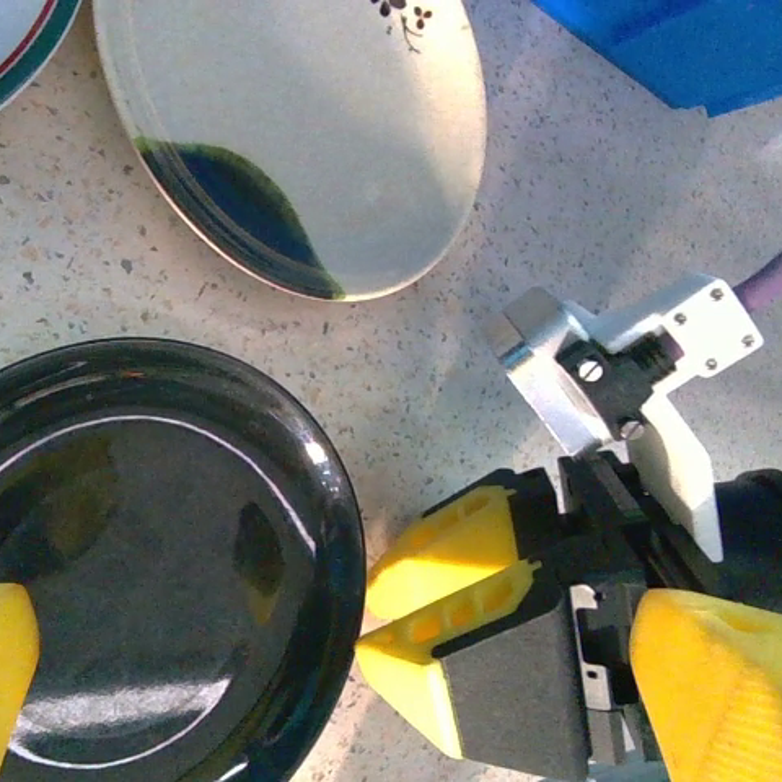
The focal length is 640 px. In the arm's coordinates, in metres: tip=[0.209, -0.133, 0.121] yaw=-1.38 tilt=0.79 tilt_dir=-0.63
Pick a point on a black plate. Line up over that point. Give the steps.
Black plate: at (139, 479)
Spot straight below the gripper: (109, 519)
Gap right in the picture ≈ 0.008 m
Gap up in the picture ≈ 0.012 m
Picture right, in the arm's axes = (cos(yaw), sin(yaw)) = (cos(-1.38), sin(-1.38)) = (0.190, -0.982)
Picture up, in the arm's axes = (-sin(yaw), cos(yaw)) = (0.982, 0.190)
Move = gap right × picture right + gap up × picture up = 0.008 × (0.190, -0.982) + 0.012 × (0.982, 0.190) = (0.013, -0.006) m
Goal = tip + move = (0.209, -0.133) + (0.013, -0.006) = (0.222, -0.139) m
Distance to move = √(0.013² + (-0.006)²) = 0.014 m
Lined up to begin with (within 0.02 m)? 0.014 < 0.02, so yes
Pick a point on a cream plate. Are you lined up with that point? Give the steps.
Cream plate: at (310, 131)
Spot straight below the gripper: (109, 519)
Gap right in the picture ≈ 0.068 m
Gap up in the picture ≈ 0.130 m
Picture right, in the arm's axes = (cos(yaw), sin(yaw)) = (cos(-1.38), sin(-1.38)) = (0.190, -0.982)
Picture up, in the arm's axes = (-sin(yaw), cos(yaw)) = (0.982, 0.190)
Move = gap right × picture right + gap up × picture up = 0.068 × (0.190, -0.982) + 0.130 × (0.982, 0.190) = (0.141, -0.042) m
Goal = tip + move = (0.209, -0.133) + (0.141, -0.042) = (0.350, -0.175) m
Distance to move = √(0.141² + (-0.042)²) = 0.147 m
Lined up (within 0.02 m)? 0.147 ≥ 0.02, so no
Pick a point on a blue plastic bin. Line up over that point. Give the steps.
Blue plastic bin: at (722, 56)
Spot straight below the gripper: (109, 519)
Gap right in the picture ≈ 0.278 m
Gap up in the picture ≈ 0.206 m
Picture right, in the arm's axes = (cos(yaw), sin(yaw)) = (cos(-1.38), sin(-1.38)) = (0.190, -0.982)
Picture up, in the arm's axes = (-sin(yaw), cos(yaw)) = (0.982, 0.190)
Move = gap right × picture right + gap up × picture up = 0.278 × (0.190, -0.982) + 0.206 × (0.982, 0.190) = (0.255, -0.234) m
Goal = tip + move = (0.209, -0.133) + (0.255, -0.234) = (0.464, -0.367) m
Distance to move = √(0.255² + (-0.234)²) = 0.346 m
Lined up to begin with (within 0.02 m)? 0.346 ≥ 0.02, so no
